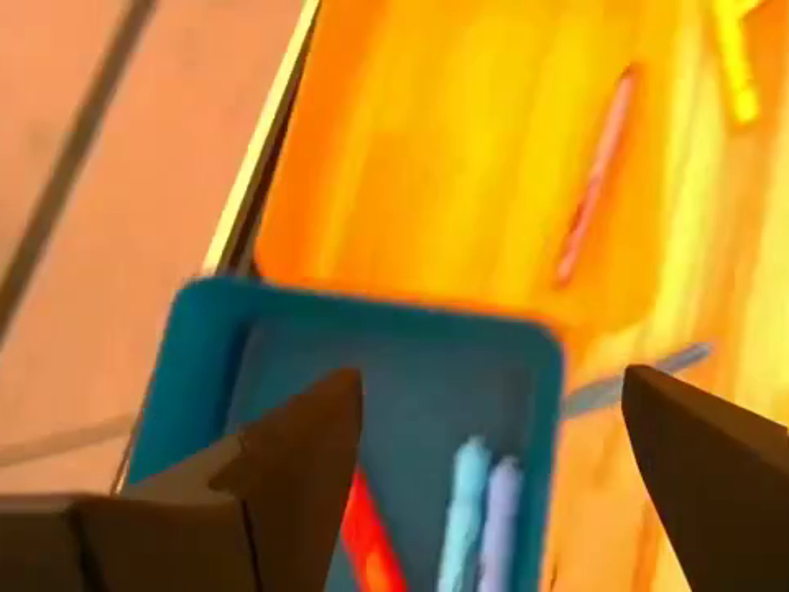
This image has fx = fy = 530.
The side of the gripper that the red marker at (370, 551) is on is the left.
Comparing the pink marker at (627, 84) with the light-blue marker at (472, 454), the fingertips are nearer to the light-blue marker.
Only counting the approach direction, the red marker at (370, 551) is forward of the fingertip plane by 4.2 inches.
